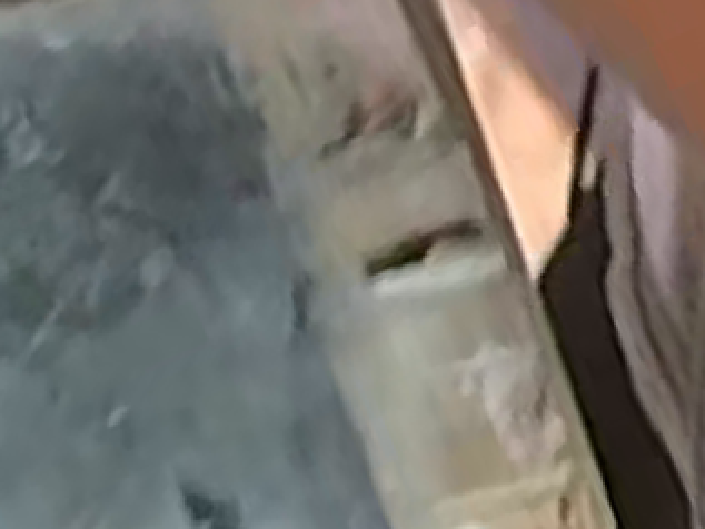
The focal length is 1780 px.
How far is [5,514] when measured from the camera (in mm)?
471

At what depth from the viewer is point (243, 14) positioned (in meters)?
0.540

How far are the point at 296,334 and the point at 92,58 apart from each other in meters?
0.105

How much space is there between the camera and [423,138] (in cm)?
53.4

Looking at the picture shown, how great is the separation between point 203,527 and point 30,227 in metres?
0.100

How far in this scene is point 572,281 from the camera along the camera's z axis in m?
0.714

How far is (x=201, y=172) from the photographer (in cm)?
52.0

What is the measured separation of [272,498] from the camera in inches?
19.03

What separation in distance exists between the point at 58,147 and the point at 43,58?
0.097ft

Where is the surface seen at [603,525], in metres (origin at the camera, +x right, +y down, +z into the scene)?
(0.069, 0.072, 0.501)

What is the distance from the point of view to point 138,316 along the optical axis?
499 millimetres

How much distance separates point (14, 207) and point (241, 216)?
0.216 feet

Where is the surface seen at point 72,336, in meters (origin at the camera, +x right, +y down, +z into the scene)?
(-0.078, 0.020, 0.494)

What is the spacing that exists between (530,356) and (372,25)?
12.0 centimetres

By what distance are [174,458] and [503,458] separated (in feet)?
0.297

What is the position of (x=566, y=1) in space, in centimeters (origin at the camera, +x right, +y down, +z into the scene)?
(3.5, -4.4, 30.0)

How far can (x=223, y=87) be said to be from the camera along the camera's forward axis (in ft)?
1.742

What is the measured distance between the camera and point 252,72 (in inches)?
21.14
